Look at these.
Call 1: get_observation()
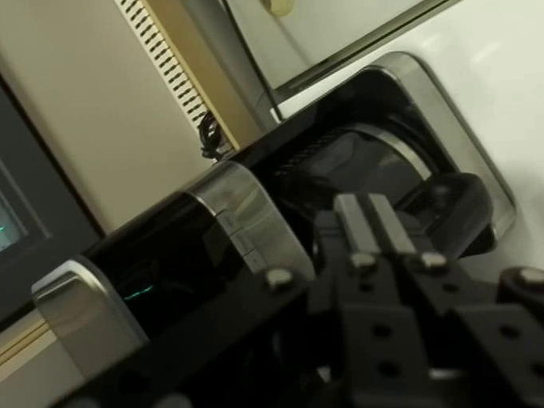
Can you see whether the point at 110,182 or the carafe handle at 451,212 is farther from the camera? My answer is the point at 110,182.
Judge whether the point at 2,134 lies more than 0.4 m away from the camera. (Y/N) Y.
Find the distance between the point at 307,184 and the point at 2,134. Best guess: 0.414 m.
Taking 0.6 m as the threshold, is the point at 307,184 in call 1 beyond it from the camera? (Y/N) N.
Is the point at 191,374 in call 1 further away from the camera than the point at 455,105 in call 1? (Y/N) N.
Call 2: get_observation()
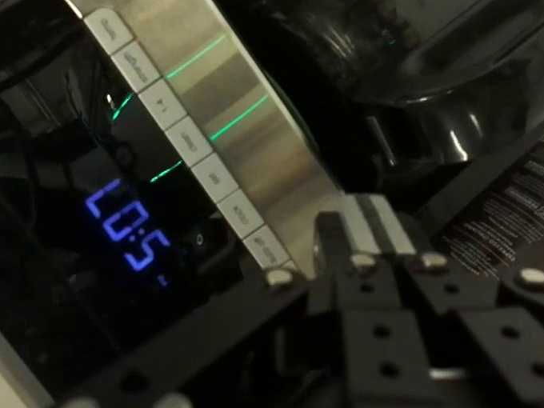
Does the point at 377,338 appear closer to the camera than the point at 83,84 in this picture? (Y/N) Y.
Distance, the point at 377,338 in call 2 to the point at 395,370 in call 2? 0.008 m
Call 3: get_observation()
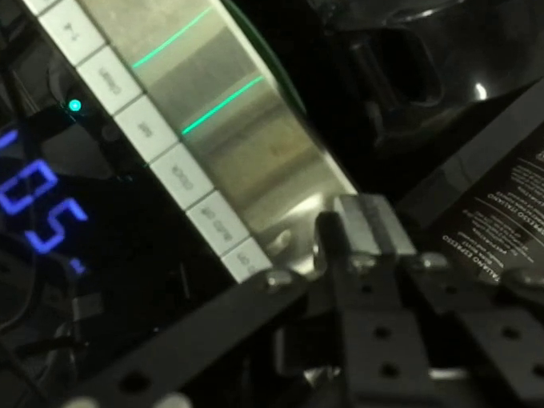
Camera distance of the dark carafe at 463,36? Depth: 0.148 m.
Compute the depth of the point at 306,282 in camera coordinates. Somewhere near 0.124 m.
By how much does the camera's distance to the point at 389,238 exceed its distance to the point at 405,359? My estimate is 0.054 m.
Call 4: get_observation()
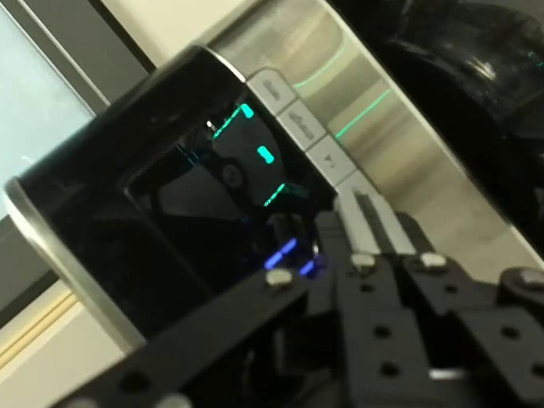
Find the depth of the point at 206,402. That's 0.097 m.
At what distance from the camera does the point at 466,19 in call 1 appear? Somewhere near 0.494 m.
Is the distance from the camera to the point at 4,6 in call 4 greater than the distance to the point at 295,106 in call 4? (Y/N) Y.
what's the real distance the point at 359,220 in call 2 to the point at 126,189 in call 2 They're about 0.090 m apart.
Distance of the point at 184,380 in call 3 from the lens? It's 0.093 m away.
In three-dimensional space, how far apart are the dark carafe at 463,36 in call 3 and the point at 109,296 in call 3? Roughly 0.115 m.
